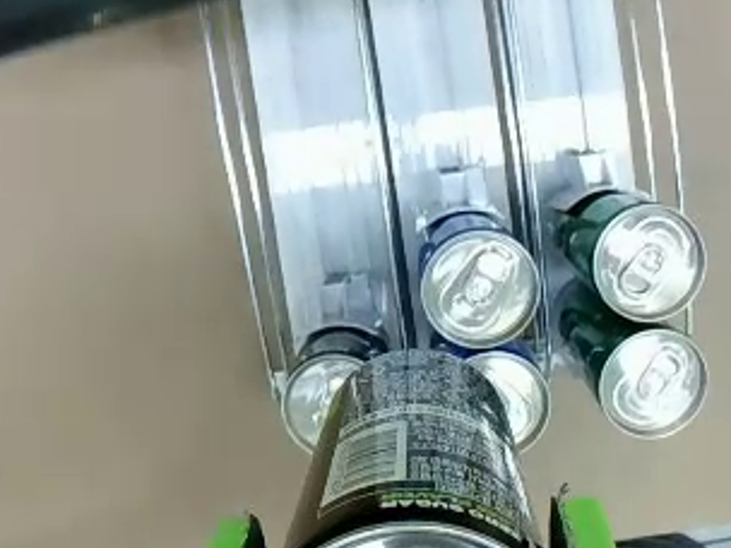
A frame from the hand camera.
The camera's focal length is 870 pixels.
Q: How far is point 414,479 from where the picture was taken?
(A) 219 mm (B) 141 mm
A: (B) 141 mm
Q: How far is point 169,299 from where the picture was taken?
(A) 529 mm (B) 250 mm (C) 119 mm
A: (A) 529 mm
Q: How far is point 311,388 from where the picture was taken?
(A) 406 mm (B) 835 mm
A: (A) 406 mm
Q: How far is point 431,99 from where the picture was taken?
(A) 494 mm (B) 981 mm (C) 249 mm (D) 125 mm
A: (A) 494 mm
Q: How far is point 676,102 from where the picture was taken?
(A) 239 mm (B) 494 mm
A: (B) 494 mm
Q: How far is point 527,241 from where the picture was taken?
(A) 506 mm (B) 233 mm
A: (A) 506 mm
